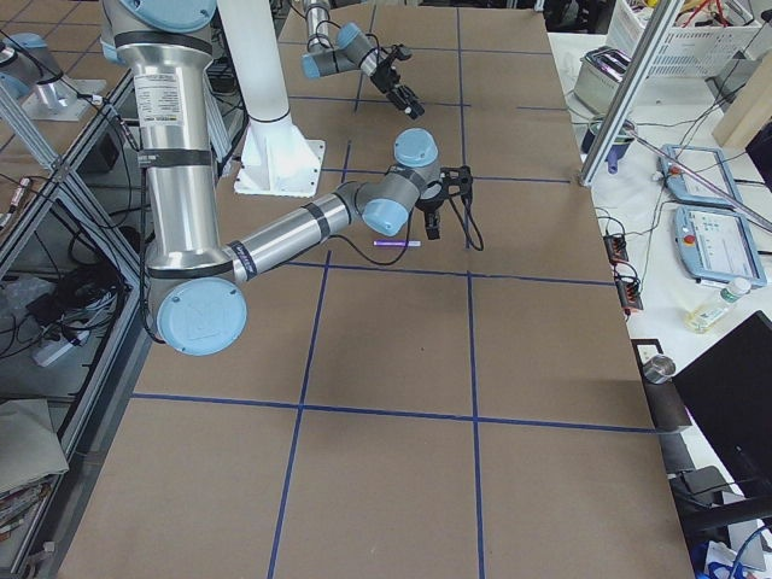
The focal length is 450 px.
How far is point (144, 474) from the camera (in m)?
0.940
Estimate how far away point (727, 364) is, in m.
0.841
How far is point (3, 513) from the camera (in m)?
1.481
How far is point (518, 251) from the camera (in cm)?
129.2
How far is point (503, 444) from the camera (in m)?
0.977
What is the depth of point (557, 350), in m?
1.109
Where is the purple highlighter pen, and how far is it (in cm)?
(389, 244), 129.2 cm
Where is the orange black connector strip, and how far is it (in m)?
(630, 290), 1.281 m
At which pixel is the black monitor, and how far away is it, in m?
(726, 392), 0.858 m
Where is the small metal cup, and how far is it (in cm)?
(659, 369), 108.6 cm
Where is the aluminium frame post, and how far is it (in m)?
(660, 28), 1.029 m
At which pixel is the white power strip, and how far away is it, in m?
(42, 356), 1.868 m
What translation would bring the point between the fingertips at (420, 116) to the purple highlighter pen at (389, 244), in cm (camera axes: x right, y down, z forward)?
-9.5, 39.1, -5.4
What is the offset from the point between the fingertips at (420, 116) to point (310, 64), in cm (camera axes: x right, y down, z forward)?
-33.8, -17.4, 3.6
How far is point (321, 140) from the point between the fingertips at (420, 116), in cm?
39.0
